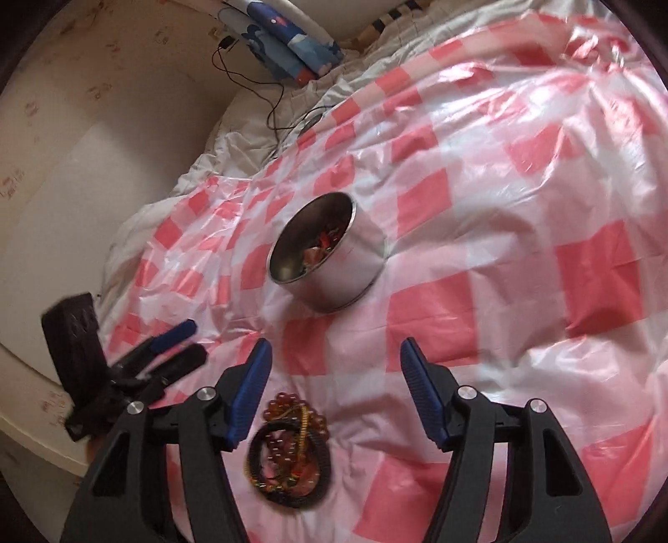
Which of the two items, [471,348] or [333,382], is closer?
[471,348]

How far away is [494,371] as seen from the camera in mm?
111

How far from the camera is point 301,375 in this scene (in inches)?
7.91

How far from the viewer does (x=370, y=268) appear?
7.83 inches

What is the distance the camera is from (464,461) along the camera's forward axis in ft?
0.152

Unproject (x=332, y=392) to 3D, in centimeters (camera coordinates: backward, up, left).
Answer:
(-17.2, -8.0, 0.3)

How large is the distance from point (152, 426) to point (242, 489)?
0.579 feet

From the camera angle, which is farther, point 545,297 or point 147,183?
point 147,183

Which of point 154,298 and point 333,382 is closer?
point 333,382

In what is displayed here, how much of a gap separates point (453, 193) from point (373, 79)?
50.6 cm

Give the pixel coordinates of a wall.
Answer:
(104,146)

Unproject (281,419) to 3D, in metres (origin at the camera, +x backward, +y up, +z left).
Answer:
(-0.173, -0.106, 0.042)

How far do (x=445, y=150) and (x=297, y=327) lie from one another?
0.718 feet

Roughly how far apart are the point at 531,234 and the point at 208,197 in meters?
0.610

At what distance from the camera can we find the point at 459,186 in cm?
17.1

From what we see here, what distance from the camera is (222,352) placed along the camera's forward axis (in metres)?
0.313

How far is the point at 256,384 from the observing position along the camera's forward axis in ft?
0.306

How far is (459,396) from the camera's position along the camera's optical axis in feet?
0.229
